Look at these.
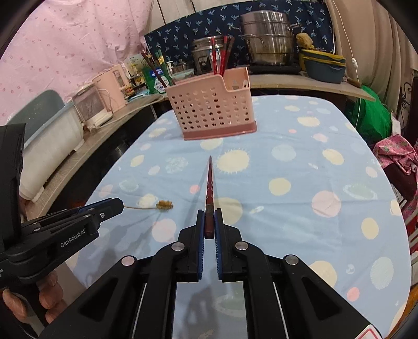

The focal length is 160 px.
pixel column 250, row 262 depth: 6.2 cm.
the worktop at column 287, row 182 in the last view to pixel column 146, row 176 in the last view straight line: 28.3 cm.
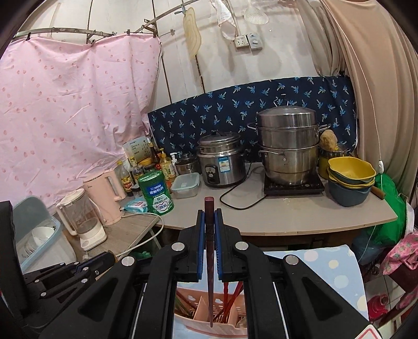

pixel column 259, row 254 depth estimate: 6.9 cm.
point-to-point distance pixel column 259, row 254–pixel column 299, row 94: 99.0 cm.
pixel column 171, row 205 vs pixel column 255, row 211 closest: Pixel column 255, row 211.
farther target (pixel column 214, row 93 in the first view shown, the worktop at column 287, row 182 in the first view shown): Pixel column 214, row 93 in the first view shown.
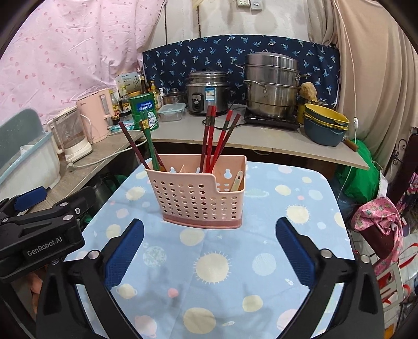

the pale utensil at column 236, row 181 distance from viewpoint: 32.4 cm.
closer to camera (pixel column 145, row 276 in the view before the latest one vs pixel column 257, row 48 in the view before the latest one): Pixel column 145, row 276 in the view before the latest one.
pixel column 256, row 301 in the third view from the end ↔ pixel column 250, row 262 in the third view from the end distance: 2.1 cm.
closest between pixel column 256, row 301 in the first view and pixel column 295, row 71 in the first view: Pixel column 256, row 301 in the first view.
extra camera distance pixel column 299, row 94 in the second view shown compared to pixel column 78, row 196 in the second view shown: 26.6 cm.
